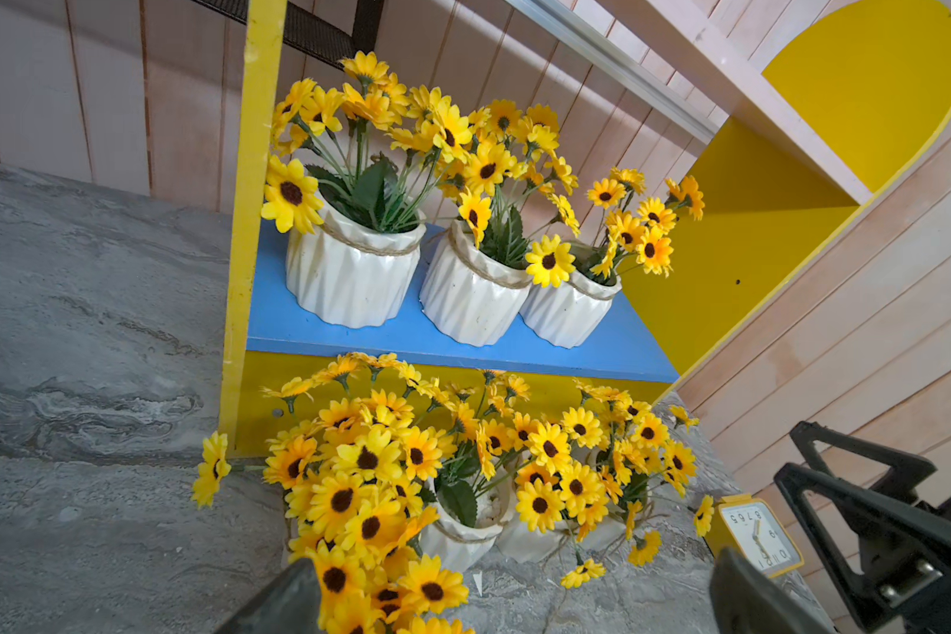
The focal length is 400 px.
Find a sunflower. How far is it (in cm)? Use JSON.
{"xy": [538, 502], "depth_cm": 31.1}
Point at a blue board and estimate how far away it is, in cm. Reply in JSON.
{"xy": [621, 354], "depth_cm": 48.8}
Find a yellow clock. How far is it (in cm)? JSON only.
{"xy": [747, 529], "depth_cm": 57.2}
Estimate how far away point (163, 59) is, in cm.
40.6
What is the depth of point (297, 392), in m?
0.274
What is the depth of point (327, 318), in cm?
29.4
